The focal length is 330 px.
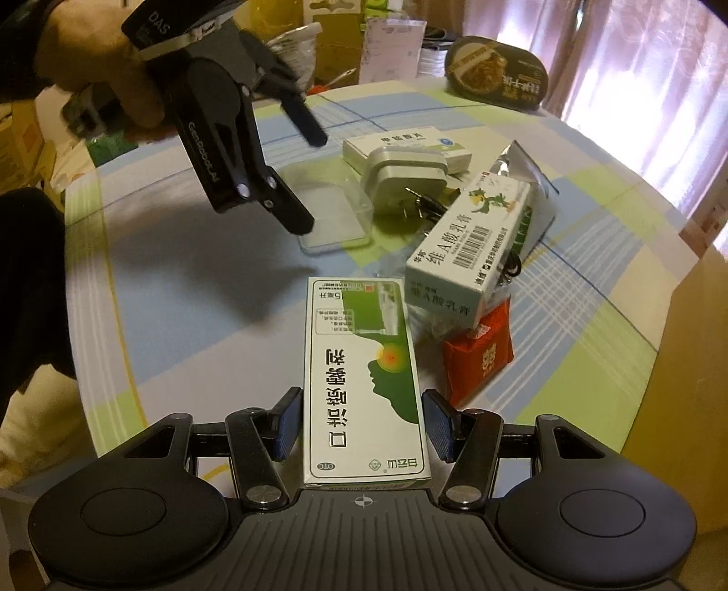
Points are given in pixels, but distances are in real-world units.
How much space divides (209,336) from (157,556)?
0.17 metres

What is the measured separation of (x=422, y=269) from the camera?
151mm

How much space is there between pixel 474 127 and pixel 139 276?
46.1cm

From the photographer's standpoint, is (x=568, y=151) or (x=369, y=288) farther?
(x=568, y=151)

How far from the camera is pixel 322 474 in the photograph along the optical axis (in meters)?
0.11

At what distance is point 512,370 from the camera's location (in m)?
0.20

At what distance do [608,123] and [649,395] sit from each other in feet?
4.53

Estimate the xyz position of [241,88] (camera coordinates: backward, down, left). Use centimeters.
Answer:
(-15.5, -12.9, 6.9)

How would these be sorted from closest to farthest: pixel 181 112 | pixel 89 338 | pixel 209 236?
1. pixel 181 112
2. pixel 89 338
3. pixel 209 236

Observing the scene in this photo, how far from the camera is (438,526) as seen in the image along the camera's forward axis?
0.05m

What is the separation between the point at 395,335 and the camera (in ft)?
0.47

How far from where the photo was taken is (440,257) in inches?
6.05

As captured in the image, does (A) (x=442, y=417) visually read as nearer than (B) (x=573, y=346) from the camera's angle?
Yes

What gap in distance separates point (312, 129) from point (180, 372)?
0.688 feet

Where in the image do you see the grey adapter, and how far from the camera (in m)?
(405, 175), 0.230 m

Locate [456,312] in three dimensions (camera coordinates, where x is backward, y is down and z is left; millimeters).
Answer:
(-155, -1, -44)

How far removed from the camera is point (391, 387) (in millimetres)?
130

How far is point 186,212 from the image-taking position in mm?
262
